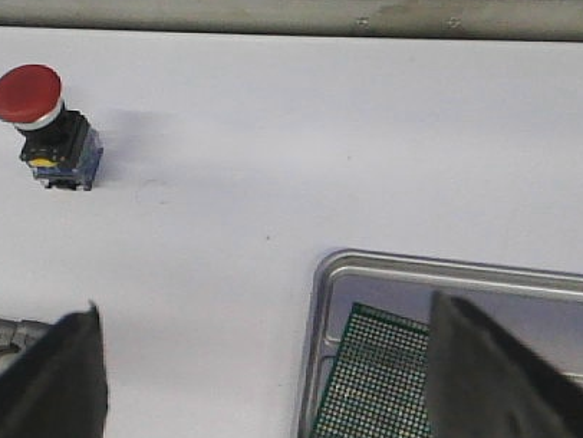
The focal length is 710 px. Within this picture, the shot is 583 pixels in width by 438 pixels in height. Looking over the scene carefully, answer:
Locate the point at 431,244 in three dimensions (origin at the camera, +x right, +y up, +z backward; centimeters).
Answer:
(7.3, -1.3, -37.6)

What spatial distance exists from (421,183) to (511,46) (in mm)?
113

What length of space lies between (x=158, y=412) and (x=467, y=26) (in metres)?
0.287

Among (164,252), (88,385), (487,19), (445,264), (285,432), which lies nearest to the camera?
(88,385)

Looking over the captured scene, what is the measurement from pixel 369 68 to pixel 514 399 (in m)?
0.373

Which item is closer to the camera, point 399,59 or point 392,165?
point 392,165

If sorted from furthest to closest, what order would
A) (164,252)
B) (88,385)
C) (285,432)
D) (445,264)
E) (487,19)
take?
(487,19) → (164,252) → (445,264) → (285,432) → (88,385)

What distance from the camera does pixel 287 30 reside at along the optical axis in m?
0.464

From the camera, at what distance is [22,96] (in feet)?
1.171

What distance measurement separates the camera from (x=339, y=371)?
1.131ft

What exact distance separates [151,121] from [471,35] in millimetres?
208

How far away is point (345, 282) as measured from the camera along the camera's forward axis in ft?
1.203

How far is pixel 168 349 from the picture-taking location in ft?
1.186

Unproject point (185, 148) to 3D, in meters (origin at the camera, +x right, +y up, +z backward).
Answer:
(-0.064, 0.043, -0.424)

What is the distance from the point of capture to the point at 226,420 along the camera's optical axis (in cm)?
34.2

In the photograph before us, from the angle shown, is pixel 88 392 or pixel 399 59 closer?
pixel 88 392

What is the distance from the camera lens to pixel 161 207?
40.5cm

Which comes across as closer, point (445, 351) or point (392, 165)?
point (445, 351)

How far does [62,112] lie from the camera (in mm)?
375

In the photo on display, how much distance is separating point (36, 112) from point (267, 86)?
0.484ft

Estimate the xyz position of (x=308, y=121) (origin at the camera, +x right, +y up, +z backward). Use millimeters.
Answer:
(10, 59, -424)

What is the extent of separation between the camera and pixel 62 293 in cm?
38.3

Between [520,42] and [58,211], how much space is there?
0.297 metres
